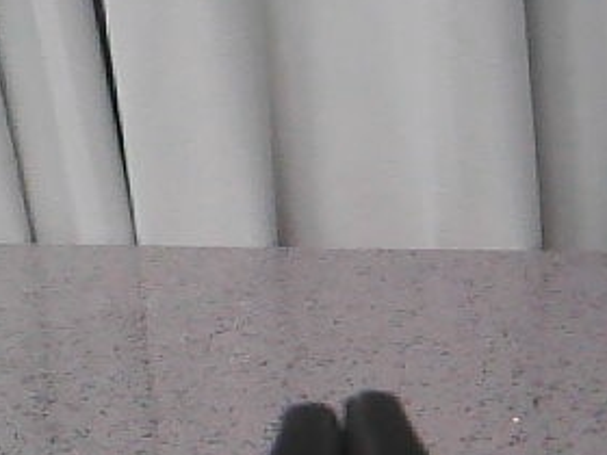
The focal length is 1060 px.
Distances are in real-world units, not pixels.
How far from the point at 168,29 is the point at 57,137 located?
11.4cm

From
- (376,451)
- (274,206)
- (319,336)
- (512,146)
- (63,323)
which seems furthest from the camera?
(274,206)

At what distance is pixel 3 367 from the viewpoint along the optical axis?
0.543 meters

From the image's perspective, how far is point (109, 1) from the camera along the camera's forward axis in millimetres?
648

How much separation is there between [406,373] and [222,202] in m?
0.223

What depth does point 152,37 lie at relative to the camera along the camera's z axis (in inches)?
25.60

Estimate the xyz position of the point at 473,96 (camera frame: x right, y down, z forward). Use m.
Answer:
(0.100, -0.077, 0.617)

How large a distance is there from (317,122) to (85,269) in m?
0.172

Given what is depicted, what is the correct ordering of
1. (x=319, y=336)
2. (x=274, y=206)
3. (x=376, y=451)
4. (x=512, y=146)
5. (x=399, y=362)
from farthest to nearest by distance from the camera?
(x=274, y=206)
(x=512, y=146)
(x=319, y=336)
(x=399, y=362)
(x=376, y=451)

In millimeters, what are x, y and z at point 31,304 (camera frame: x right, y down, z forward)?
(-155, 44, 617)

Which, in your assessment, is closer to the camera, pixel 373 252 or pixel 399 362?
pixel 399 362

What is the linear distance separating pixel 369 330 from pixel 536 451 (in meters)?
0.140

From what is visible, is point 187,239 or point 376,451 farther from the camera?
point 187,239

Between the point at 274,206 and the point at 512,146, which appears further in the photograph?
the point at 274,206

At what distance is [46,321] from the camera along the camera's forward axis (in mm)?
592

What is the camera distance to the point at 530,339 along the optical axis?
1.719 feet

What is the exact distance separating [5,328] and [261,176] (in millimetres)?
183

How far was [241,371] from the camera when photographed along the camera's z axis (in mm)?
517

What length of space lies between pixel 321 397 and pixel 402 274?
0.147 meters

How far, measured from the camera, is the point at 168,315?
589 millimetres

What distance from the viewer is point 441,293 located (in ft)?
1.916

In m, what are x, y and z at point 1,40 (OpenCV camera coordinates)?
(-0.196, -0.122, 0.695)

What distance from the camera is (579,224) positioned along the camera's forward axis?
2.121ft
